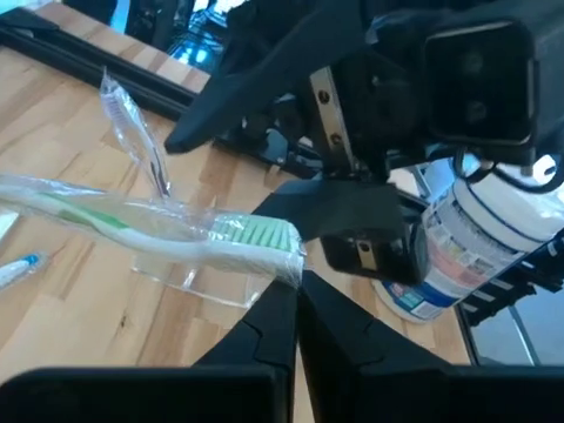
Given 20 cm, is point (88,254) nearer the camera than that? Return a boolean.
false

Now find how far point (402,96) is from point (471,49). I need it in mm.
30 mm

